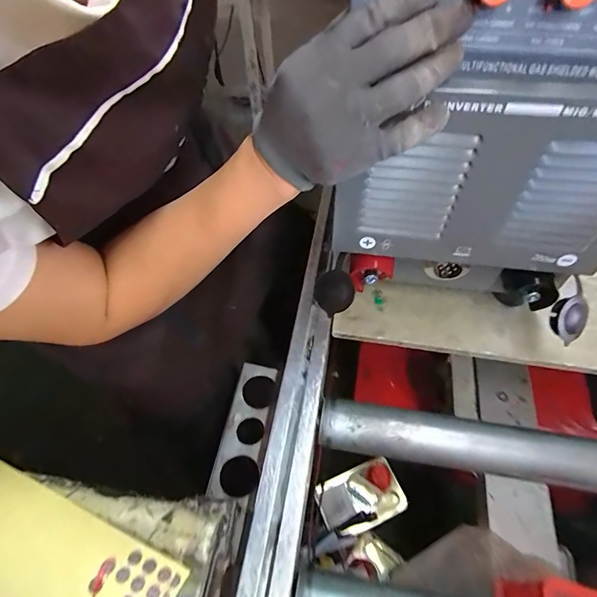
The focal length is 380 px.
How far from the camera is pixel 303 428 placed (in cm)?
35.8

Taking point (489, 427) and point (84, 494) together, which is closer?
point (84, 494)

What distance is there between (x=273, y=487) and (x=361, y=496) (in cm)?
51.0

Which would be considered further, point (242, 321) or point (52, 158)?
point (242, 321)

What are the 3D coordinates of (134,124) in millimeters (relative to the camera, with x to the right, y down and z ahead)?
(-97, -103, 225)

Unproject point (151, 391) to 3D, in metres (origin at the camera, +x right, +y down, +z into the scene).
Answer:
(-0.173, 0.110, 0.448)

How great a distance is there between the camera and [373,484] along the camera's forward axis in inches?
29.30

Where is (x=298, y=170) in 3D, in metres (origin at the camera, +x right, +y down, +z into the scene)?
(0.000, -0.095, 0.285)

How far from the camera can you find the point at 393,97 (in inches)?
8.33

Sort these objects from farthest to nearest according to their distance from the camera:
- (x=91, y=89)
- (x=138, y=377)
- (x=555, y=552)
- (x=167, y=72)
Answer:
1. (x=555, y=552)
2. (x=138, y=377)
3. (x=167, y=72)
4. (x=91, y=89)

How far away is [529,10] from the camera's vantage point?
8.27 inches

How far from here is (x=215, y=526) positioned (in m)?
0.298

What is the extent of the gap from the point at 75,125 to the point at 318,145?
0.439 feet

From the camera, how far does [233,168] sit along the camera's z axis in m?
0.295

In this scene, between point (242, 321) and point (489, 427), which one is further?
point (242, 321)

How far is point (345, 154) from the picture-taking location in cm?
23.6

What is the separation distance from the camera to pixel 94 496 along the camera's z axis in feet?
1.017

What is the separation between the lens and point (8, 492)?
0.361 meters

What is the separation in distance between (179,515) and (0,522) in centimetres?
16.7

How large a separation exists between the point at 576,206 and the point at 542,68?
10.8 cm

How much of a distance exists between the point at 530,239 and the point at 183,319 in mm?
404

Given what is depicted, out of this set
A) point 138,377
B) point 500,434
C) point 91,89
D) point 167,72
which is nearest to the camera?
point 91,89

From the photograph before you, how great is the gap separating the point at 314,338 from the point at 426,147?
0.752ft
